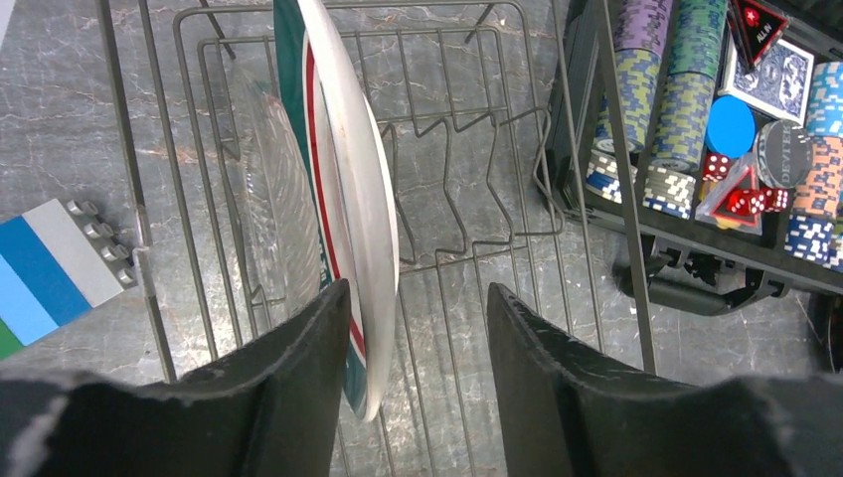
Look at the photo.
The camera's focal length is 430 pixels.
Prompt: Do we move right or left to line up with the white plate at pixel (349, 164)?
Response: Left

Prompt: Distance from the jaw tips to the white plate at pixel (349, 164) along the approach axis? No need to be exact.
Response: 25 millimeters

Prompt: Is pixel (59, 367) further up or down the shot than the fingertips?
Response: Down

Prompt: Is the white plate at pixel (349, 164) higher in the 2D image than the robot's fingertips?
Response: Yes

